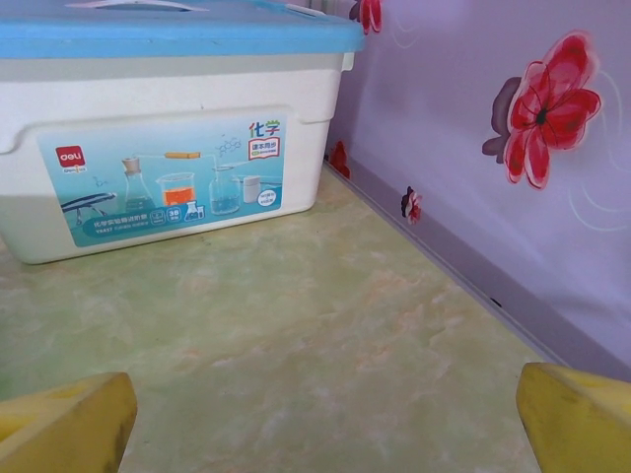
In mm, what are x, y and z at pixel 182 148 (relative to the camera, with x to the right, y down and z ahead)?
(-107, -71, 304)

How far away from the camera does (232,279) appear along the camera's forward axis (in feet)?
1.056

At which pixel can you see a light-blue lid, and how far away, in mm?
[177,35], 245 mm

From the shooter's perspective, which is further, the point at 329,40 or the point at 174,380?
the point at 329,40

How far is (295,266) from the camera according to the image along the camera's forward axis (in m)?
0.341

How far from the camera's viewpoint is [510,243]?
364 mm

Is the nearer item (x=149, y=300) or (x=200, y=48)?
(x=200, y=48)

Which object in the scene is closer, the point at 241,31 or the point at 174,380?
the point at 174,380

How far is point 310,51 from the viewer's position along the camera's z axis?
29.0 cm

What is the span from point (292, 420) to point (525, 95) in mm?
311

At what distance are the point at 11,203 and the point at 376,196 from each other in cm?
40.9

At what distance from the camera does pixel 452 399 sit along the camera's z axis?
24.4 centimetres

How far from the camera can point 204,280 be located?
1.044ft

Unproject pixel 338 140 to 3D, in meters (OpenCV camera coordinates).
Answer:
(0.032, -0.153, 0.605)

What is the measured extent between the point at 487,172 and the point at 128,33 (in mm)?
318

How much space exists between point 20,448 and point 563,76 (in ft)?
1.194

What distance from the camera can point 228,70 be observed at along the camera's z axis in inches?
10.98

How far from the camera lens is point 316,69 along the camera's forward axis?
1.018 ft
